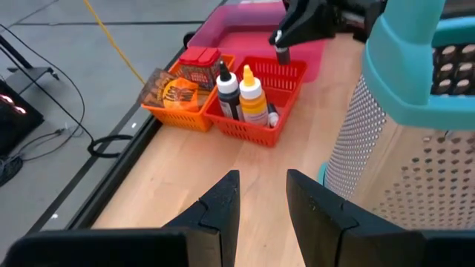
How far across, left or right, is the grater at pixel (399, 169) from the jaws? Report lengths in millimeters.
right 95mm
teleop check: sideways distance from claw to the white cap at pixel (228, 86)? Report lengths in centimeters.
left 2.6cm
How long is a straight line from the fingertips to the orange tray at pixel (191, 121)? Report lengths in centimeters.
roughly 28.2cm
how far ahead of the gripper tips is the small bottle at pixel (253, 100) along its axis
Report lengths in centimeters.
roughly 20.5cm
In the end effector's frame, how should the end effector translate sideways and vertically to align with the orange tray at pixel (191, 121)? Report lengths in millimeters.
left 86mm / down 51mm
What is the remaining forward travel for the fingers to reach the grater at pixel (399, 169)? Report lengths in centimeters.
roughly 4.4cm
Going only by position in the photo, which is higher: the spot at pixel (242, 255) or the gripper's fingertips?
the gripper's fingertips
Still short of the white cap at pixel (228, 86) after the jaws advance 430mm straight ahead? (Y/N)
N
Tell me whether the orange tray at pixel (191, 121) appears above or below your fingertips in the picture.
above
